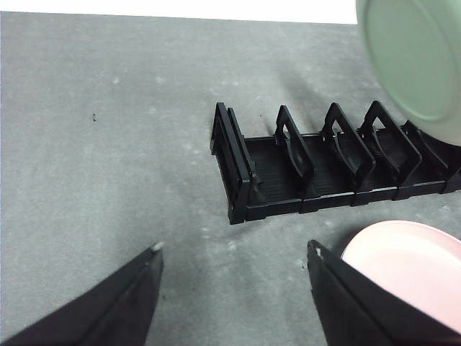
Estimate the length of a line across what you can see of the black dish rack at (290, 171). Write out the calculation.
Actual size ≈ 12.6 cm
Edge pixels: (329, 108), (344, 205)
Size in pixels = √((344 − 329)² + (205 − 108)²) = 98 px
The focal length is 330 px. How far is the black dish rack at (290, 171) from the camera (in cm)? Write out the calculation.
Depth = focal length × actual size / size in pixels = 330 × 12.6 / 98 = 42.4 cm
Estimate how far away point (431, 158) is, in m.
0.452
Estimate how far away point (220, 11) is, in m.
0.653
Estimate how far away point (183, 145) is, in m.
0.432
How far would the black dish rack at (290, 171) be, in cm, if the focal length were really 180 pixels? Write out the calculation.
Depth = focal length × actual size / size in pixels = 180 × 12.6 / 98 = 23.1 cm
